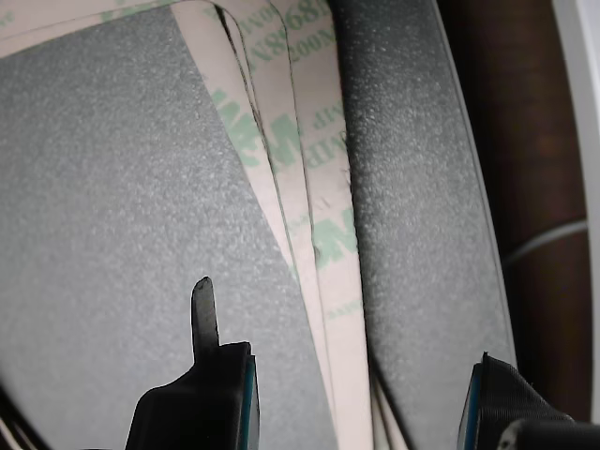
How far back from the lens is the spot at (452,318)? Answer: The depth is 20.4 centimeters.
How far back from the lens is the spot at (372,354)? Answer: The depth is 21.3 centimeters.
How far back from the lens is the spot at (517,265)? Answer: The depth is 53.2 centimeters.
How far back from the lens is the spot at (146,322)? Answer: The depth is 21.1 centimeters.
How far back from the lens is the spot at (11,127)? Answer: The depth is 17.7 centimeters.
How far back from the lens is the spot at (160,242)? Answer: The depth is 19.5 centimeters.
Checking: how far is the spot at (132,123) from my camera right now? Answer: Looks like 17.6 centimeters.
